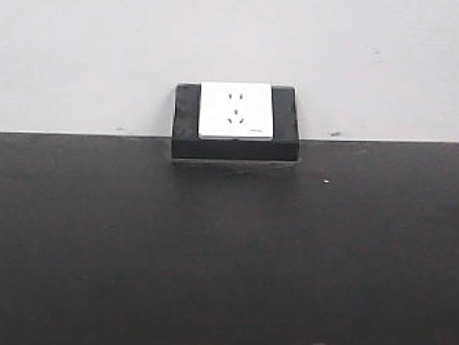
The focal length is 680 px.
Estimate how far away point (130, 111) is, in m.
0.86
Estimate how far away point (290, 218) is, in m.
0.64
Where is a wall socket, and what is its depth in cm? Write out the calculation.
Location: (233, 108)
Edges: (200, 111), (272, 111)
Apparent span = 272 − 200 = 72 px
Real span ≈ 8.5 cm
Depth = focal length × real span ÷ apparent span = 680 × 8.5 ÷ 72 = 80.3 cm
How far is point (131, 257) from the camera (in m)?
0.56
